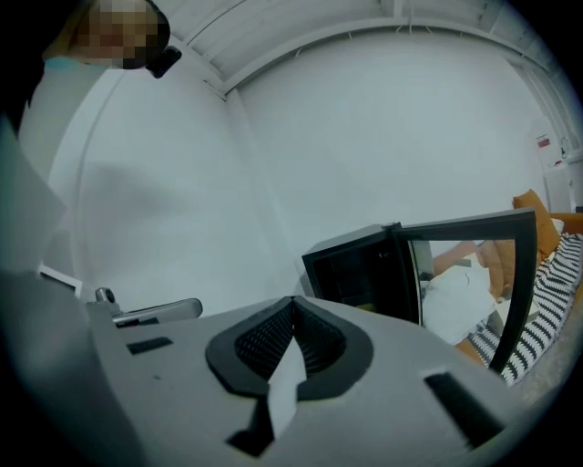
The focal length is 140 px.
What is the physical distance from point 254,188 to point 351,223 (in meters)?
0.690

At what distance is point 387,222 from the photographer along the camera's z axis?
0.707 metres

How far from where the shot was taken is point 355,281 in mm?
751

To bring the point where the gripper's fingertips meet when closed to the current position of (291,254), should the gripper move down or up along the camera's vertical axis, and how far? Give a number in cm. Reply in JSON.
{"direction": "down", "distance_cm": 9.5}

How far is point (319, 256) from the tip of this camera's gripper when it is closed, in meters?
0.437

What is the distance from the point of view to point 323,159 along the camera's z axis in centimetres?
79.8

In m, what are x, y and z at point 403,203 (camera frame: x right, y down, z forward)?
(0.642, -0.164, 0.671)

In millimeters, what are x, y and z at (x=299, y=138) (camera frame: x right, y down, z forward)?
(41, -645, 840)

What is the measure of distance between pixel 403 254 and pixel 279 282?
74.1 cm

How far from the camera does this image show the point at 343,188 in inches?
30.47

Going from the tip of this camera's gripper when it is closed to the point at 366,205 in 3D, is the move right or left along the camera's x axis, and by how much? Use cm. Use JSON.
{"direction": "right", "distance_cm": 43.5}

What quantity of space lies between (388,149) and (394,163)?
101mm

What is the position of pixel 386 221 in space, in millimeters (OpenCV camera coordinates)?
(543, -62, 708)

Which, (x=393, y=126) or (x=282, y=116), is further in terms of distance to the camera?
(x=282, y=116)

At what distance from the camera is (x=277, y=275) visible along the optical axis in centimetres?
90.1

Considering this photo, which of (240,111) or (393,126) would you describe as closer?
(393,126)

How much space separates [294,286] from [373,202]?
0.717 metres

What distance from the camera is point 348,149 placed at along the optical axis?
747 millimetres

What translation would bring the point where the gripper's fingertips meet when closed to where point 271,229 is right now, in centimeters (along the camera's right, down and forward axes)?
(-13.4, -6.9, 79.7)

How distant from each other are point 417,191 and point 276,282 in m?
1.060

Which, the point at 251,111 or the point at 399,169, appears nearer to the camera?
the point at 399,169

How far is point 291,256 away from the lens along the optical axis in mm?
871

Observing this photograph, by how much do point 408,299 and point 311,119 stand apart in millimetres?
1153

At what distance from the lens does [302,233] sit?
859 mm

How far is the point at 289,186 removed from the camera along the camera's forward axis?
87.6 cm
